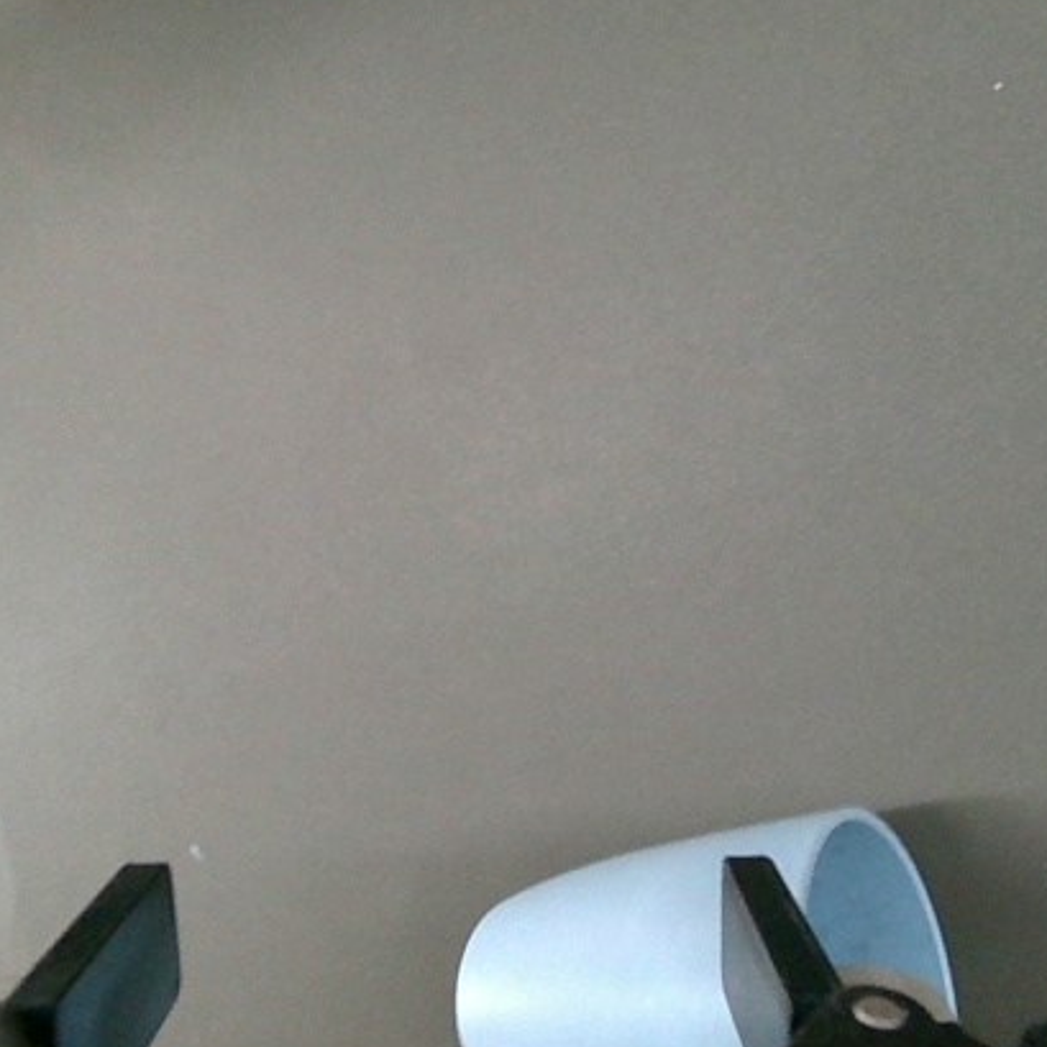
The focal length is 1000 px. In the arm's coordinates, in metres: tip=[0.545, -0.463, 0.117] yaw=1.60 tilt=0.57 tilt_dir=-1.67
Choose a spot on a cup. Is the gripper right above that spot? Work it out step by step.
Cup: pixel (651, 989)
Spot straight below the gripper: (725, 770)
Gap right in the image ≈ 0.021 m, after correcting for the viewing angle (in raw pixels, the point is left of the landing spot)
Gap up in the image ≈ -0.019 m
Image right, in the arm's axes = (cos(yaw), sin(yaw)) = (cos(1.60), sin(1.60)) = (-0.029, 1.000)
Image up, in the arm's axes = (-sin(yaw), cos(yaw)) = (-1.000, -0.029)
Move = gap right · image right + gap up · image up = 0.021 · (-0.029, 1.000) + (-0.019) · (-1.000, -0.029) = (0.018, 0.022) m
Goal = tip + move = (0.545, -0.463) + (0.018, 0.022) = (0.563, -0.441) m
Distance to move = √(0.018² + 0.022²) = 0.028 m
Lined up (within 0.02 m)? 0.028 ≥ 0.02, so no
